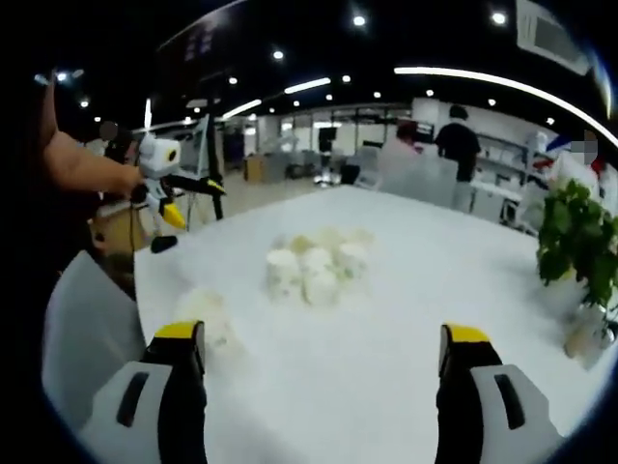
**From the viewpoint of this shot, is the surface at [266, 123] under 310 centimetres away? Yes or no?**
No.

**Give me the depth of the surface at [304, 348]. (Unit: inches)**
10.1 inches.

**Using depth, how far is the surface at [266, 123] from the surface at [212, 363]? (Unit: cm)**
610.5 centimetres.

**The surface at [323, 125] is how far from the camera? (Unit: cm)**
518.6 centimetres.

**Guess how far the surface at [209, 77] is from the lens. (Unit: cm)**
45.6 centimetres.

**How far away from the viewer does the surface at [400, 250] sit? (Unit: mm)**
517 millimetres.

